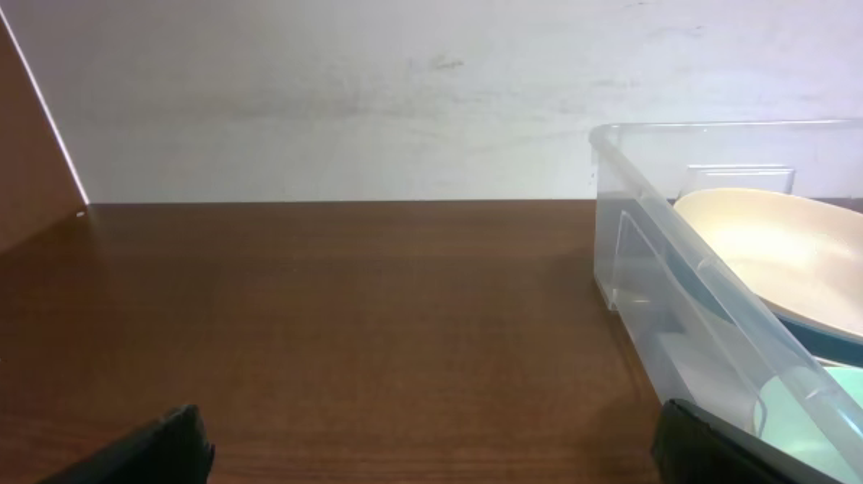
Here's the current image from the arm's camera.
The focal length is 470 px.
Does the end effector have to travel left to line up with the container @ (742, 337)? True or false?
False.

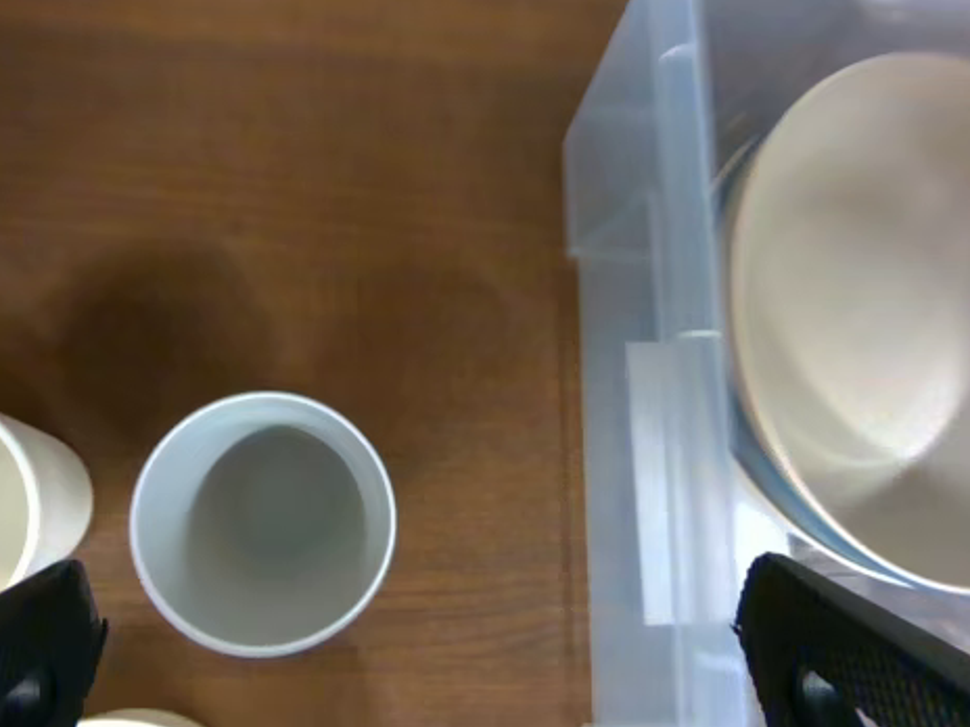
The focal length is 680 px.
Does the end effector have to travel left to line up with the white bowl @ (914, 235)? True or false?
False.

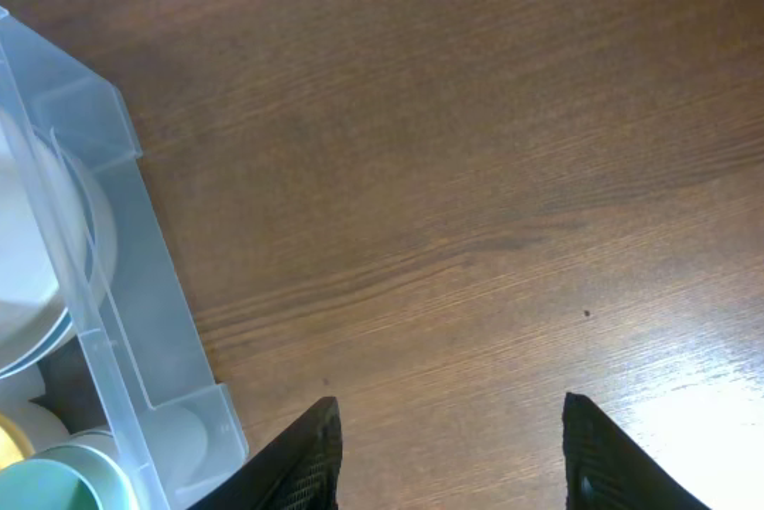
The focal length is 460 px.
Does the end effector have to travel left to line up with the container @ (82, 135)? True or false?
True.

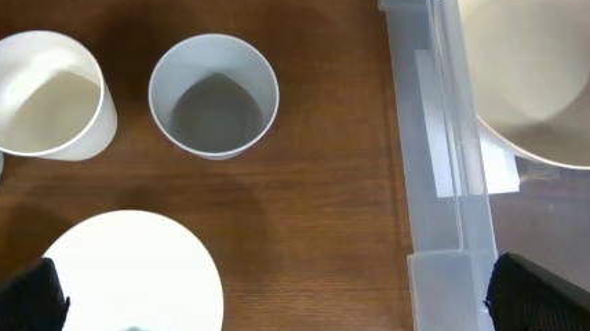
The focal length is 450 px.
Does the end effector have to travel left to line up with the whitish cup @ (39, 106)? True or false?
True.

